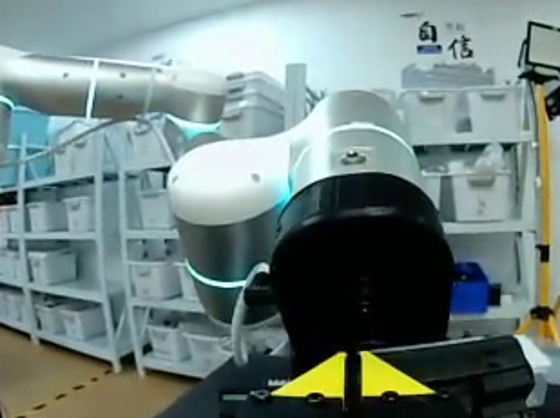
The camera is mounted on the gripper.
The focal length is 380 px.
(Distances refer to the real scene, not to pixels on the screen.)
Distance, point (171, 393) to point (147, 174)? 1.49 metres
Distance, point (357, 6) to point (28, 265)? 3.36 metres
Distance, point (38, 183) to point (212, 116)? 2.85 metres
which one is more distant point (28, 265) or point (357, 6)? Point (28, 265)
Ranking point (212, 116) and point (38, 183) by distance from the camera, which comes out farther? Point (38, 183)
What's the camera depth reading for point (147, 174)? 2.67 metres
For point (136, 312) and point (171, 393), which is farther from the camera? Point (136, 312)
